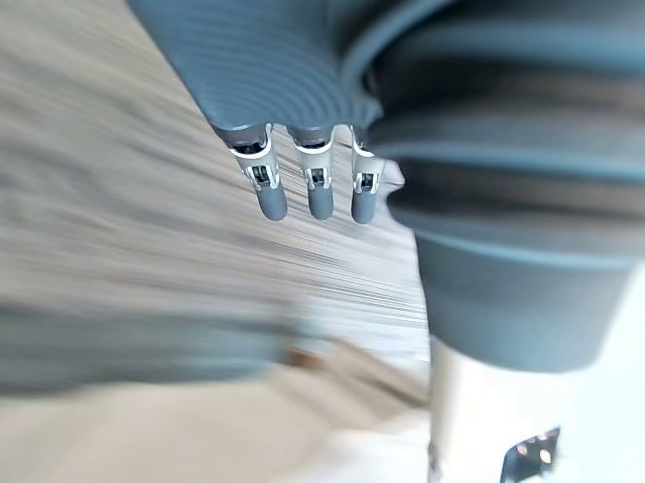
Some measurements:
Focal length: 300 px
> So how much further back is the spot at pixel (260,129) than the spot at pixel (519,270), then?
4.2 centimeters
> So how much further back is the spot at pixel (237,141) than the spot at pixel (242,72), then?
4.2 centimeters
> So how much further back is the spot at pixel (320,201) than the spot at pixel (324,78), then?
11.0 centimeters
